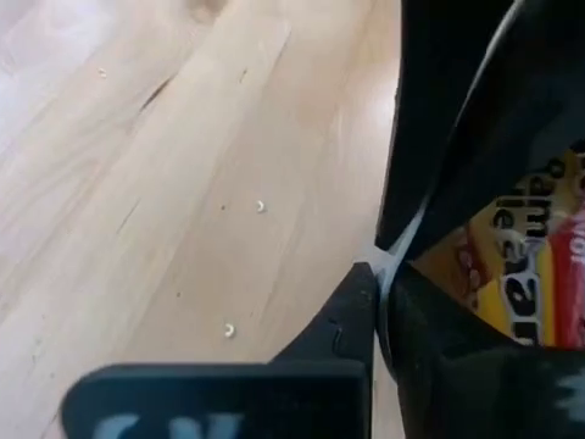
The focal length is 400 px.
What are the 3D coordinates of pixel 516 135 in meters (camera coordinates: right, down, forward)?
(0.047, -0.018, 0.079)

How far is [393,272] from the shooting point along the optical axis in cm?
9.5

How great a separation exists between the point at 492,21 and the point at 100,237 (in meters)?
0.166

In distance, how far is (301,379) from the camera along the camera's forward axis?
1.40 inches

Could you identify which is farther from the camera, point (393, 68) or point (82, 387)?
point (393, 68)

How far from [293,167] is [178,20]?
0.119 meters

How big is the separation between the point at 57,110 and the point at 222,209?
0.310 feet

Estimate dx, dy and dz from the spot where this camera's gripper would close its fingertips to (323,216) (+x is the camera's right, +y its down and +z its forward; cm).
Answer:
(-0.5, -2.0, 8.7)

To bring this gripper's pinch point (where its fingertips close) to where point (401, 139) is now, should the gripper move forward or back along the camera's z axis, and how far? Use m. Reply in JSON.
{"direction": "back", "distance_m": 0.024}

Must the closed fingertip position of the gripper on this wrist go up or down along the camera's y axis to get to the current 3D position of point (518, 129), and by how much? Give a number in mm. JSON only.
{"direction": "up", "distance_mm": 37}

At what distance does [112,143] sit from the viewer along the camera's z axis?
0.198m

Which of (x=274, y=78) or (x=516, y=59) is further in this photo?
(x=274, y=78)

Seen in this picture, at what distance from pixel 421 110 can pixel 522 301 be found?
0.243 feet

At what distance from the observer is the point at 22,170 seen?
185mm

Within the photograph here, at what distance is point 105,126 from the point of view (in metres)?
0.202

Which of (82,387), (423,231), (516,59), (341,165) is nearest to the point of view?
(82,387)

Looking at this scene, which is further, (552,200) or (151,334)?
(151,334)

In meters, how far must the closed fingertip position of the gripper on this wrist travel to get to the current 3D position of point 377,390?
0.076

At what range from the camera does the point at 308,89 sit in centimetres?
23.1

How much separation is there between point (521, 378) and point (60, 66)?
246mm

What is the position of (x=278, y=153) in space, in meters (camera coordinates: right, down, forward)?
(-0.007, -0.035, 0.208)

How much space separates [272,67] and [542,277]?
18.4 centimetres

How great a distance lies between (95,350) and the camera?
156 millimetres

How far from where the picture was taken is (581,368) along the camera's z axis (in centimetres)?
3.3

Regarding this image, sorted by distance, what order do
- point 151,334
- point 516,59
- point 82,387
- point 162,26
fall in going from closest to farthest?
point 82,387 < point 516,59 < point 151,334 < point 162,26

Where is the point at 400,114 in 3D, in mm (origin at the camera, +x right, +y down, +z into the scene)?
(23, -22, 81)

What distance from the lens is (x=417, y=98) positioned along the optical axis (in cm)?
7.8
